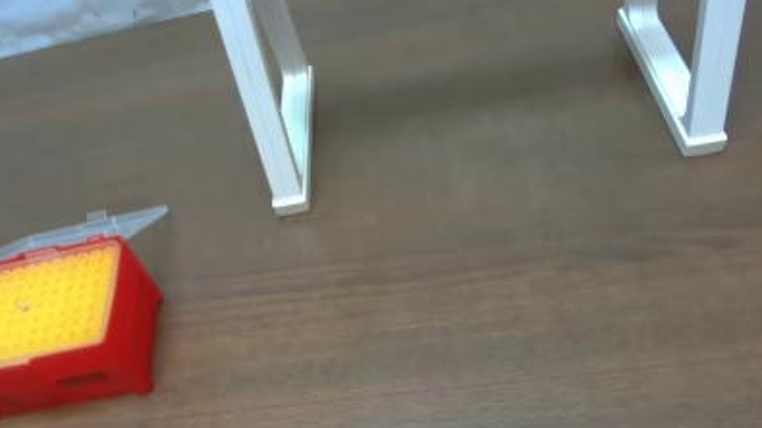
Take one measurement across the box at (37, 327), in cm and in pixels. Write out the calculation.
Real size ≈ 10.4 cm
Edges: (23, 250), (53, 408)
Size in the image = sqrt((53 - 23)^2 + (408 - 250)^2) = 161 px
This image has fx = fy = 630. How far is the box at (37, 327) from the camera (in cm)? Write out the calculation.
Distance = focal length * real size / size in the image = 630 * 10.4 / 161 = 40.7 cm
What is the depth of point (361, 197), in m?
0.459
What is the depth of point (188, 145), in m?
0.541
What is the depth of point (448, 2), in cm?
58.4
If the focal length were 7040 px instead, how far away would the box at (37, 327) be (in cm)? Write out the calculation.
Distance = focal length * real size / size in the image = 7040 * 10.4 / 161 = 454.8 cm
